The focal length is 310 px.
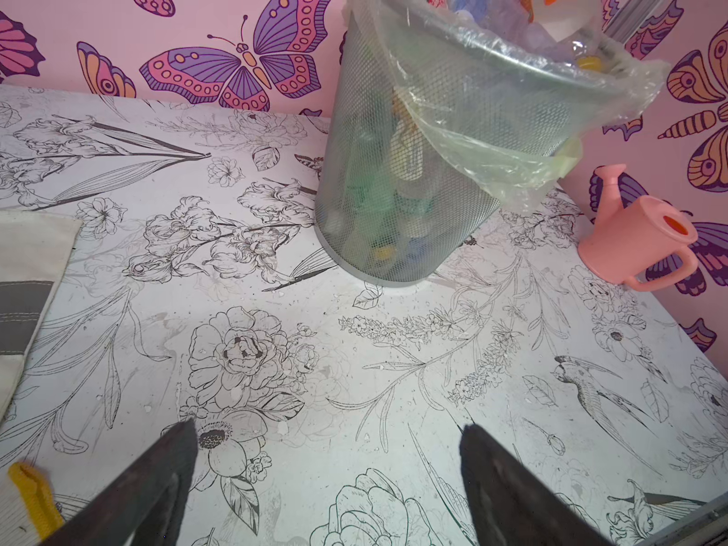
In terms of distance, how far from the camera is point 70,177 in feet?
1.179

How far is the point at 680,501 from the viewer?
0.413 m

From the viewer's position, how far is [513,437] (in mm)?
383

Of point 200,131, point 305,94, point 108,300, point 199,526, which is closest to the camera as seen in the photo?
point 199,526

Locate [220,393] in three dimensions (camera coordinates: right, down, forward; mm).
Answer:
(-146, 113, 296)

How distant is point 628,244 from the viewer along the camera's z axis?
0.568m

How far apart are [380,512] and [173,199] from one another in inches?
16.84

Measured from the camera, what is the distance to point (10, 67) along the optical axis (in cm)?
40.1

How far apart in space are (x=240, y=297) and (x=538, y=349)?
0.420 metres

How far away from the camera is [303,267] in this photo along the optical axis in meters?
0.411

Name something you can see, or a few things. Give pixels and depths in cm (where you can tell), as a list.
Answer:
- grey mesh bin (379,155)
- pink watering can (636,237): 55.8 cm

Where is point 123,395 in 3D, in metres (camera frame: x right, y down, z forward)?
(-0.227, 0.108, 0.266)

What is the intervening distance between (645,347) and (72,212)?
2.808ft

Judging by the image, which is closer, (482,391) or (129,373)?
(129,373)

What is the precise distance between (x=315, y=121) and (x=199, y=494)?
1.935 feet

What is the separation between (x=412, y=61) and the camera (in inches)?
8.66

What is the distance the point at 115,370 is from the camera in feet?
0.896

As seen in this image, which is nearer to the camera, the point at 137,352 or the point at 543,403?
the point at 137,352
